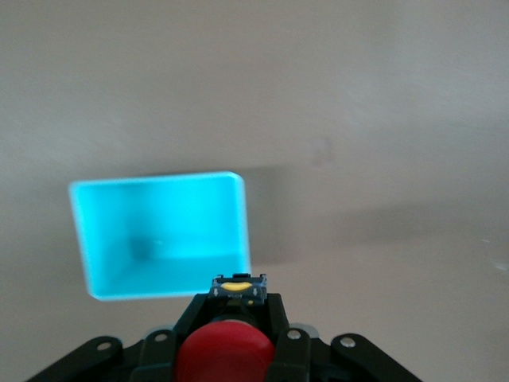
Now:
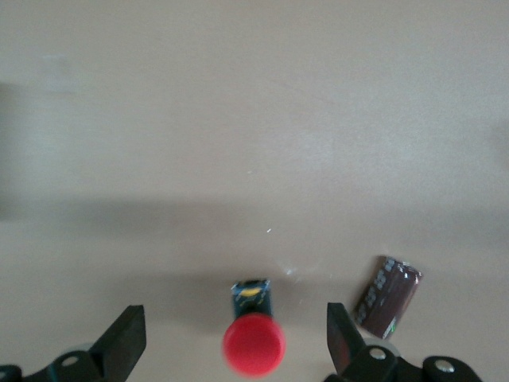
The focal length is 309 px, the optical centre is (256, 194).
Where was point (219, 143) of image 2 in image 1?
[446, 184]
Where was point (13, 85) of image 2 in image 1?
[290, 166]
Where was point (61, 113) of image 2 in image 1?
[326, 181]
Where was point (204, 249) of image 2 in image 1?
[438, 261]
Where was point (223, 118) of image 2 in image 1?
[448, 165]
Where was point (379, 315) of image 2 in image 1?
out of view
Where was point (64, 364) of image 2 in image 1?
on the gripper
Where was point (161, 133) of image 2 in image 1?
[402, 183]
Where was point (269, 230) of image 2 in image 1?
[486, 241]
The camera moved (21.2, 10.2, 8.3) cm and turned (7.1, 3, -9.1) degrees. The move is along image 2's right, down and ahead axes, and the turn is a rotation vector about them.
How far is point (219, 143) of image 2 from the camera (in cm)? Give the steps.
Same point in image 1: (446, 184)
Lens distortion: small
Without the rotation = (446, 184) rotated by (-7.1, -3, 9.1) degrees = (422, 250)
Parallax in x = 422 − 219 = 203 px
Pixels from centre = 422 − 256 = 166 px
Depth = (focal length × move right − pixels from centre × move ahead) / parallax = (309 × 21.2 − 166 × 8.3) / 203 = (6550.8 − 1377.8) / 203 = 5173 / 203 = 25.5 cm
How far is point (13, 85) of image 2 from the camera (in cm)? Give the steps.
Same point in image 1: (290, 166)
Lens distortion: small
Without the rotation = (290, 166) rotated by (-7.1, -3, 9.1) degrees = (275, 209)
Parallax in x = 275 − 13 = 262 px
Pixels from centre = 275 − 256 = 19 px
Depth = (focal length × move right − pixels from centre × move ahead) / parallax = (309 × 21.2 − 19 × 8.3) / 262 = (6550.8 − 157.7) / 262 = 6393.1 / 262 = 24.4 cm
